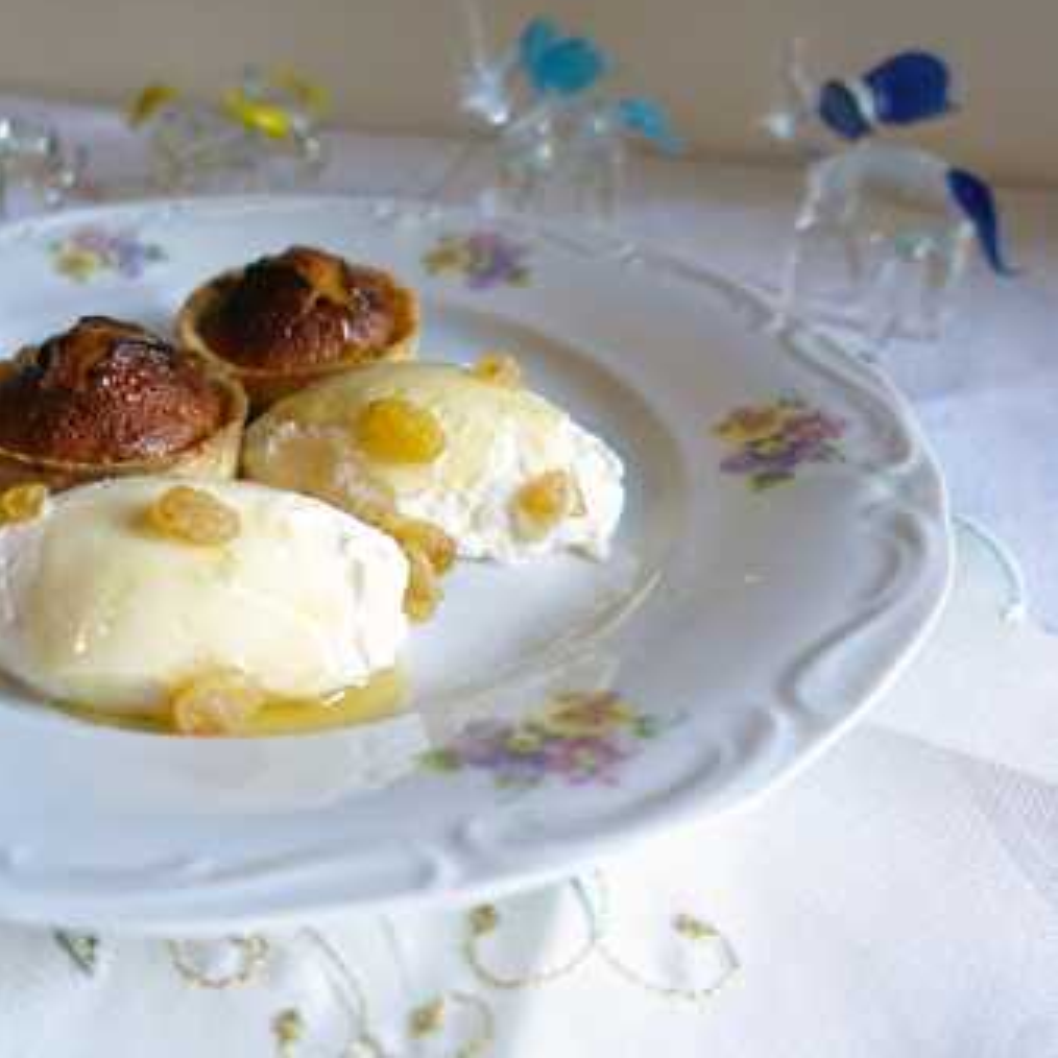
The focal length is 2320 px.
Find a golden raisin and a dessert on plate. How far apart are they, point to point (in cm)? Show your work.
Golden raisin: pixel (192, 518), depth ~ 32.4 cm
Dessert on plate: pixel (186, 602), depth ~ 32.0 cm
Offset across the image ~ 1.2 cm
Depth offset = 32.4 - 32.0 = 0.4 cm
Total distance = sqrt(offset across the image**2 + depth offset**2) = sqrt(1.2**2 + 0.4**2) = 1.3 cm
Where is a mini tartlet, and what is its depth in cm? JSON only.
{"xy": [95, 411], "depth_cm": 36.5}
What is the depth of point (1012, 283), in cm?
44.8
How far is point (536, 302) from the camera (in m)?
0.420
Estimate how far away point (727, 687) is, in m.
0.298
